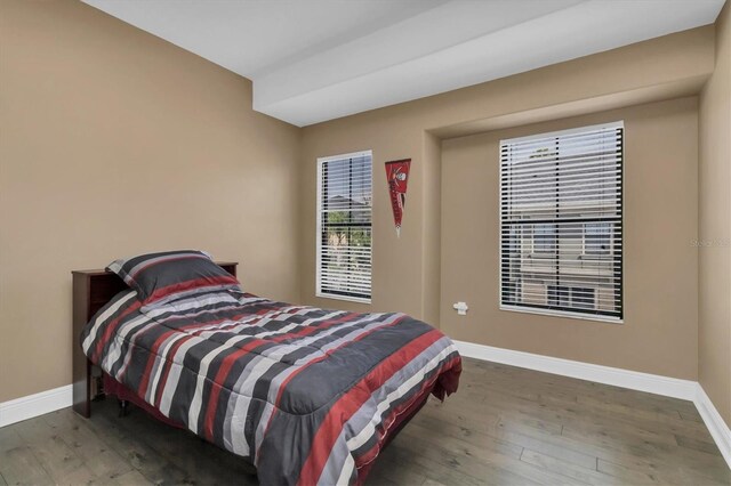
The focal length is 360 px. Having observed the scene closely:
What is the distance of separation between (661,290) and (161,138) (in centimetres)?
442

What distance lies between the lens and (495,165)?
3639 mm

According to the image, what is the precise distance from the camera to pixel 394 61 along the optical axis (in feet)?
9.64

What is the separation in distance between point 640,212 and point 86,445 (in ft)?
14.0

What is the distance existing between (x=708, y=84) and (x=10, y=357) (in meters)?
5.12

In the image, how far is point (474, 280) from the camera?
3770mm

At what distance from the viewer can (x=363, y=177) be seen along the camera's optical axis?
163 inches

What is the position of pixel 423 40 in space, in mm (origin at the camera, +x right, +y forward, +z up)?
(452, 2783, 1588)

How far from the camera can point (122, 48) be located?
290 cm

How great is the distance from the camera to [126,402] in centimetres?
247

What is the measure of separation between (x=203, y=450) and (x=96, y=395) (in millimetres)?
1281

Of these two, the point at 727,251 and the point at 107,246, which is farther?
the point at 107,246

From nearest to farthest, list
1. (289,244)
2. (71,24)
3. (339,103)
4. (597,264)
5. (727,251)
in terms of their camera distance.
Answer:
1. (727,251)
2. (71,24)
3. (597,264)
4. (339,103)
5. (289,244)

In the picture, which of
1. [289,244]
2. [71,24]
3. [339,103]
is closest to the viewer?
[71,24]

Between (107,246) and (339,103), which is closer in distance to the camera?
(107,246)

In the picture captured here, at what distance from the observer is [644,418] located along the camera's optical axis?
246cm

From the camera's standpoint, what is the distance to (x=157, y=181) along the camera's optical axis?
123 inches

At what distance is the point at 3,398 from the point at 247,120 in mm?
3030

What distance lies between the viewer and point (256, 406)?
142 centimetres

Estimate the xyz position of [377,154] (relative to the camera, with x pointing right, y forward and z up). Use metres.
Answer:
(0.13, 3.97, 0.99)

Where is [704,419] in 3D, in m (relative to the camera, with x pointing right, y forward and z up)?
(2.30, 2.41, -1.20)

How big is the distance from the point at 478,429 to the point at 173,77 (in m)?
3.80
